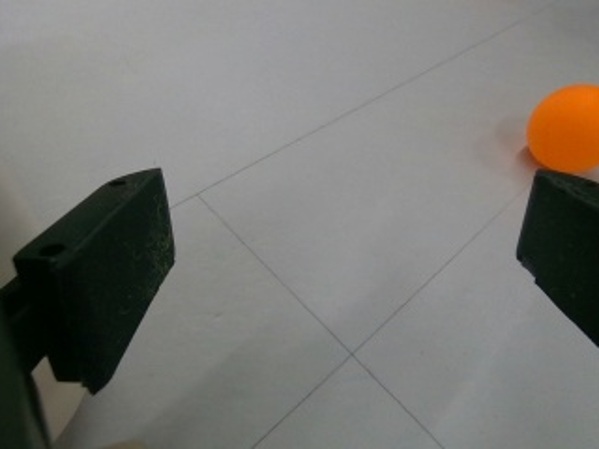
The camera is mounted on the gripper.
Tell me how far into the scene the spot at pixel column 367, row 275 sits, measured from the camera. Measure in millimeters. A rough figure will do. Answer in JSON.
Answer: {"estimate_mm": 153}
Taking the spot at pixel column 341, row 362 as the closer one, how much farther is the spot at pixel column 107, row 144? Measure in millimeters. A rough figure will do. Answer in JSON.
Answer: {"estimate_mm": 59}
What's the depth of the spot at pixel column 465, row 356 in this frame? Measure in millimeters. A rough figure will do. Answer in JSON.
Answer: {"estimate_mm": 135}
Please tell me the depth of the spot at pixel column 345, row 399 as seen from the camera. Measure in millimeters. A rough figure will do. Answer in JSON.
Answer: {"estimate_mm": 125}
Give me the range from the camera to the spot at pixel column 87, row 73. Measure in millimeters. A rough figure will do. Answer in JSON.
Answer: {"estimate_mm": 226}
